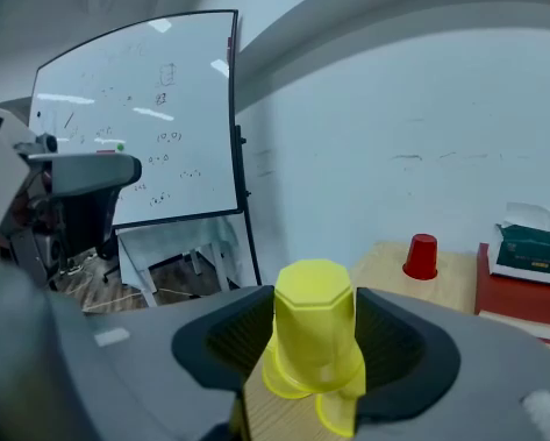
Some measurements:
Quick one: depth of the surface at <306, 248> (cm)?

Its depth is about 73 cm.

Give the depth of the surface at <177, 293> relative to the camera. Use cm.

158 cm.

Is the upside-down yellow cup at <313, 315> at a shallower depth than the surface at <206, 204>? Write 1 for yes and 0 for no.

1

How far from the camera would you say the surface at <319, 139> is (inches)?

The depth is 22 in.

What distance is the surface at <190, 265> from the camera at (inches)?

I'd say 80 in.

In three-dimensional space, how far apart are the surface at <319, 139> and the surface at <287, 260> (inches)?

About 22 in.

